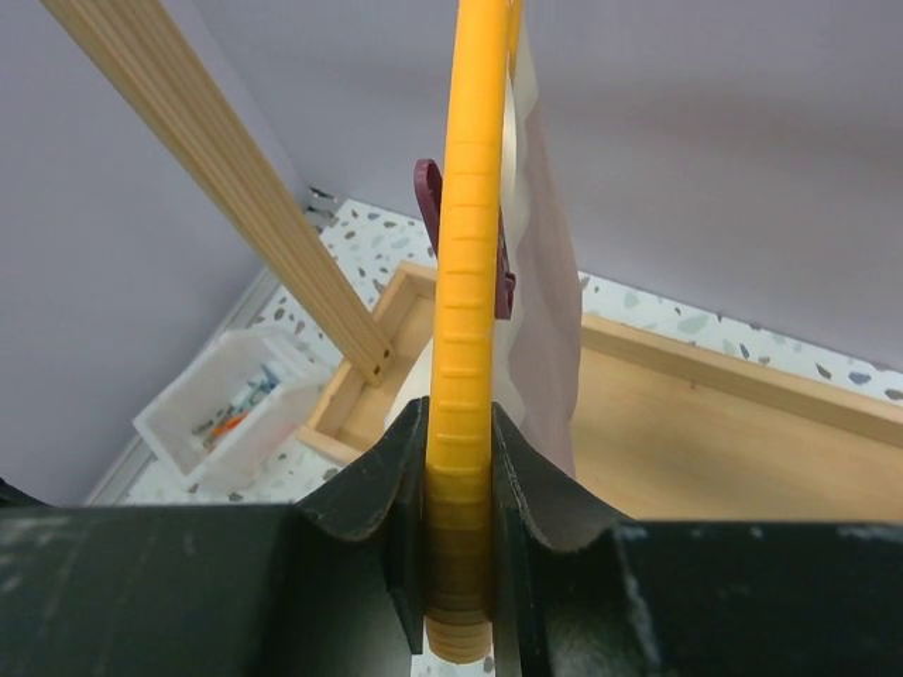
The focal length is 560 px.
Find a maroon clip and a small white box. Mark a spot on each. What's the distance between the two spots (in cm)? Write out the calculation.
Maroon clip: pixel (428, 177), depth ≈ 14.3 cm
Small white box: pixel (220, 373), depth ≈ 64.4 cm
Offset in the image plane ≈ 28.2 cm
Depth offset = 64.4 − 14.3 = 50.1 cm
Distance = √(offset in the image plane² + depth offset²) = √(28.2² + 50.1²) = 57.5 cm
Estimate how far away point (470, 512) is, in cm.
10.2
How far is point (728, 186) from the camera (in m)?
0.45
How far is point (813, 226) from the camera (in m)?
0.44
